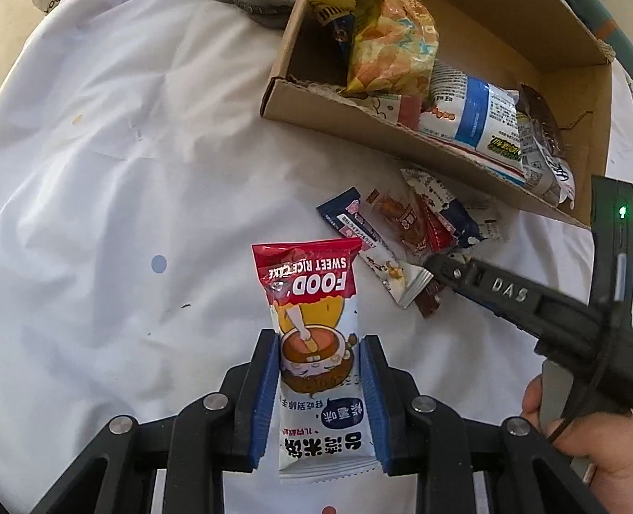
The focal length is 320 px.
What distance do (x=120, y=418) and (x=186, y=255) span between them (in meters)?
0.120

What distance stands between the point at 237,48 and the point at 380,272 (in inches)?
8.07

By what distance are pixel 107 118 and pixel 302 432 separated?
0.220 m

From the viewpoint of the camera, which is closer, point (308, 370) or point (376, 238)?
point (308, 370)

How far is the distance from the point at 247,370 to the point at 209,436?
0.100ft

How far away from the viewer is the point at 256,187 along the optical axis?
0.644ft

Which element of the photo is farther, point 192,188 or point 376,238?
point 376,238

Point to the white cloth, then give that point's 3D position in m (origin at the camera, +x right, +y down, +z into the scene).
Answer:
(109,177), at (-0.127, -0.049, 0.162)

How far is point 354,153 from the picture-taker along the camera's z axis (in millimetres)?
221

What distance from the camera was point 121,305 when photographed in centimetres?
15.7

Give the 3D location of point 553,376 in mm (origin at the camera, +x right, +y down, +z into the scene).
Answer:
(115, 57, 115)

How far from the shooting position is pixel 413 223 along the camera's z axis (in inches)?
8.71

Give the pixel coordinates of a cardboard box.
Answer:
(425, 136)

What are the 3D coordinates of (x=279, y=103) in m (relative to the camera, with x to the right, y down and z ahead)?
(-0.021, -0.087, 0.166)

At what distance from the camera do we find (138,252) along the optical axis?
0.164 m

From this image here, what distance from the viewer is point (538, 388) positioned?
13.0cm

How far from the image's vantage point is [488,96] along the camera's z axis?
180 millimetres

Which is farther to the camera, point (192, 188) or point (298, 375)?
point (192, 188)

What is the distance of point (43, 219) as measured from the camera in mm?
141
